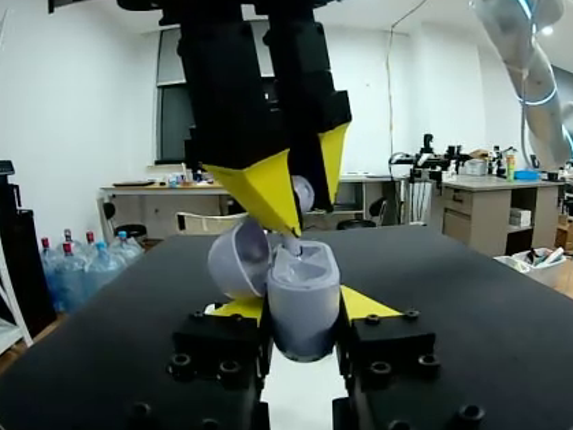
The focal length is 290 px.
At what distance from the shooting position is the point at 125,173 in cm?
272.7

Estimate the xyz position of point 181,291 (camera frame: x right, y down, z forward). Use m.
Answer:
(-0.160, 0.118, 0.410)

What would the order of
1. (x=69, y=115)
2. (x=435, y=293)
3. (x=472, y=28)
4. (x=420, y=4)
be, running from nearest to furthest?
(x=435, y=293)
(x=69, y=115)
(x=420, y=4)
(x=472, y=28)

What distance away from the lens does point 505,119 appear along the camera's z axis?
2.595 m

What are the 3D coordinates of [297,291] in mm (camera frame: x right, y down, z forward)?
(3, 25, 91)

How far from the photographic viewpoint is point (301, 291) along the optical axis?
0.091 metres

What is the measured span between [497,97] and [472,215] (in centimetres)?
215.9

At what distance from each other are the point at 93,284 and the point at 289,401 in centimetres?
167.0

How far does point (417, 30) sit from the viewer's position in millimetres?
2506

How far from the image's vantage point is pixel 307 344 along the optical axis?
0.096m

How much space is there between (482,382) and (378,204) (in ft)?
6.162

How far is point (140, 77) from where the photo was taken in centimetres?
274.6

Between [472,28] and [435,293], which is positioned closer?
[435,293]

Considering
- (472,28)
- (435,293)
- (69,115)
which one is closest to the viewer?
(435,293)

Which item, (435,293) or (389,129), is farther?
(389,129)

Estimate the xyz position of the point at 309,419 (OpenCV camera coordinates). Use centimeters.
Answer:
(1.4, 15.3, 17.4)

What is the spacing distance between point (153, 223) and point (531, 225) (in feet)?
11.609

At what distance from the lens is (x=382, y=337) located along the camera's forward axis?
0.075 meters

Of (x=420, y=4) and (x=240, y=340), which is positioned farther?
(x=420, y=4)

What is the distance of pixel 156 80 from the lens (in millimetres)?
2775

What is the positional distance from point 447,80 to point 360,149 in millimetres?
1293

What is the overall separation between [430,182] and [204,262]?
2094mm

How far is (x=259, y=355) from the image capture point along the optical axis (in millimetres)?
79
